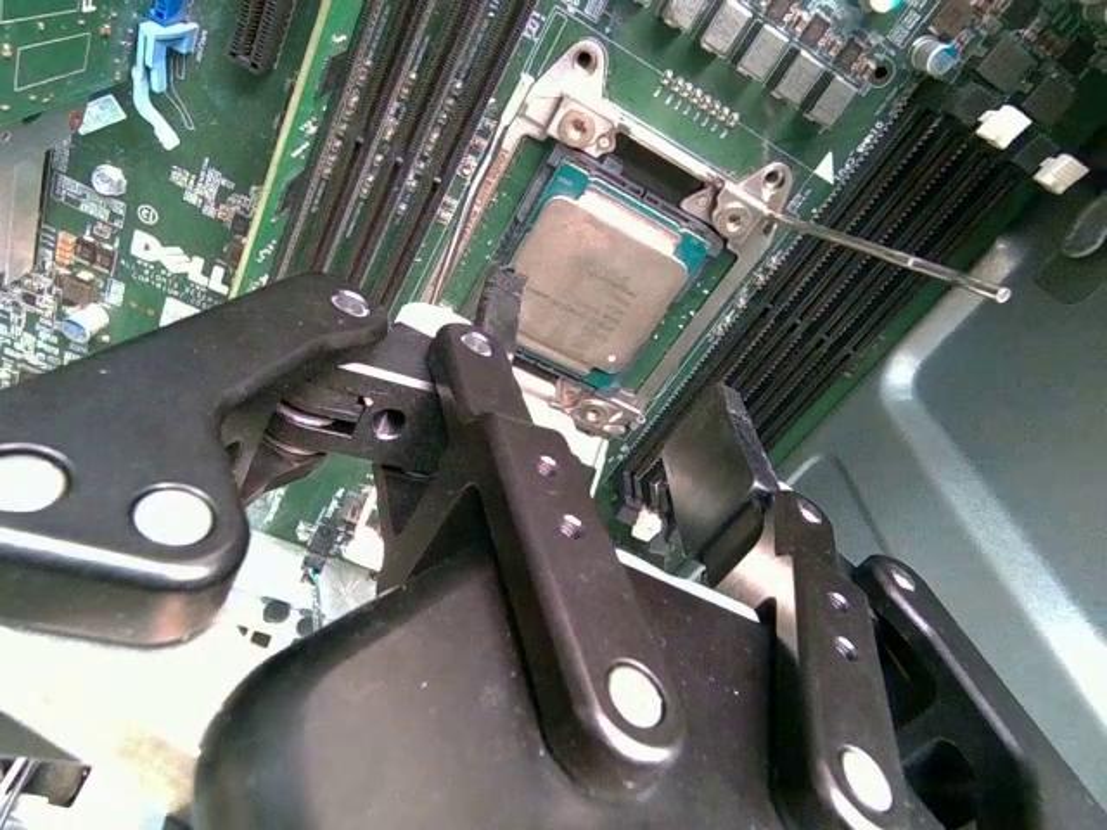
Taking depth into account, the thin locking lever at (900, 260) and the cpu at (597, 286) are 3 inches apart.
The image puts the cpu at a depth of 7 inches.
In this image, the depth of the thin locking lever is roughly 5 inches.
